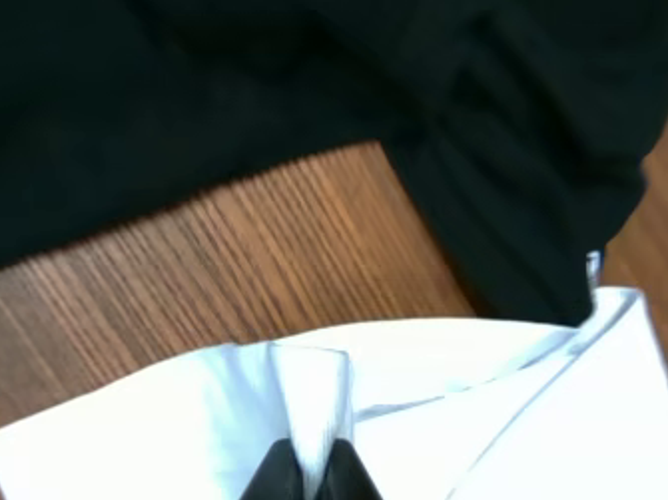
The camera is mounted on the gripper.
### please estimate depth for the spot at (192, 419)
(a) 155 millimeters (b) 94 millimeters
a

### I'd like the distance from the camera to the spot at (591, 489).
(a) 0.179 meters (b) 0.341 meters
a

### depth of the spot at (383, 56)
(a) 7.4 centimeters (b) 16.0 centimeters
b

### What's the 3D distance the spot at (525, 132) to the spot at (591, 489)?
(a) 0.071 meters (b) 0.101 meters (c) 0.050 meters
b

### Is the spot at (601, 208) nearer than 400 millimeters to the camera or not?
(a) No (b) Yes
b

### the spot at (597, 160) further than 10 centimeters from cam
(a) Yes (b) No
a

